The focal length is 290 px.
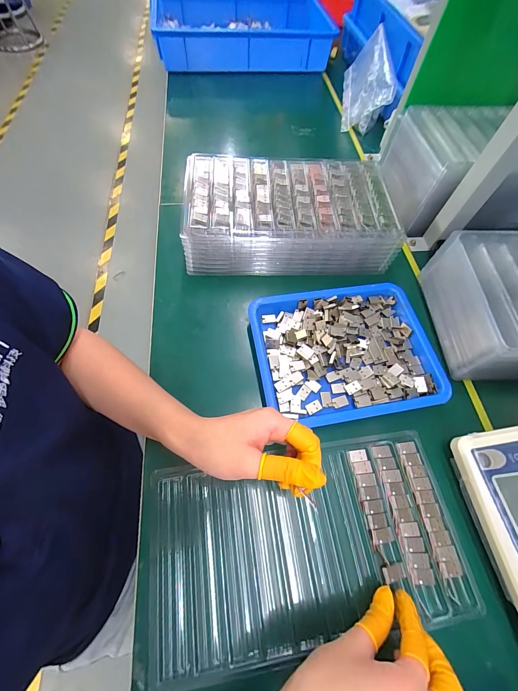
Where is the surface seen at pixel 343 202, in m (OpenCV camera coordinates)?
(0.118, -0.201, 0.406)

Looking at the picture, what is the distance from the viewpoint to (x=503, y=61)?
467mm

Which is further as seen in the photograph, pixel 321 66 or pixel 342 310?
pixel 321 66

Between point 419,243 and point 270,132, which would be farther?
point 270,132

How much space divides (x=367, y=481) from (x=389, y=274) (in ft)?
0.976

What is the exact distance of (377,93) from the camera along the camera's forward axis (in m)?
0.568

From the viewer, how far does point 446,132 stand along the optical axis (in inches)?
19.31

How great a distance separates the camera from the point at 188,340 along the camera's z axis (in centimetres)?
37.3

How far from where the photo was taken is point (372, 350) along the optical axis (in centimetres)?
37.2

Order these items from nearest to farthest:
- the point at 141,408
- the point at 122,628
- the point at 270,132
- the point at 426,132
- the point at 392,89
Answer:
the point at 141,408
the point at 122,628
the point at 426,132
the point at 392,89
the point at 270,132

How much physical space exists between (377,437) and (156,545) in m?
0.255

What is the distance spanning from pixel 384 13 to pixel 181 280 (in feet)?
2.223

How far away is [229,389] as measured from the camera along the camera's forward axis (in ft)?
1.161

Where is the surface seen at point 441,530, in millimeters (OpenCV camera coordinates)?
(180, 182, 285)

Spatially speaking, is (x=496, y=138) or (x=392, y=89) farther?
(x=392, y=89)

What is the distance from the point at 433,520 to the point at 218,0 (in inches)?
49.27

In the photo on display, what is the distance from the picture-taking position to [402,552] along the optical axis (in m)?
0.277

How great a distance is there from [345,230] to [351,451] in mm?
279

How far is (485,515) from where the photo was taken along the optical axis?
0.902ft

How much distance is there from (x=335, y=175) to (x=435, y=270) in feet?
0.660

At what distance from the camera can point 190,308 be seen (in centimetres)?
40.1

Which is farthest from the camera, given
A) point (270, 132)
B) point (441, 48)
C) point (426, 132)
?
point (270, 132)

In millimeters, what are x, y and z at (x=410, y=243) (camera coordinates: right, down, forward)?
(247, -167, 472)
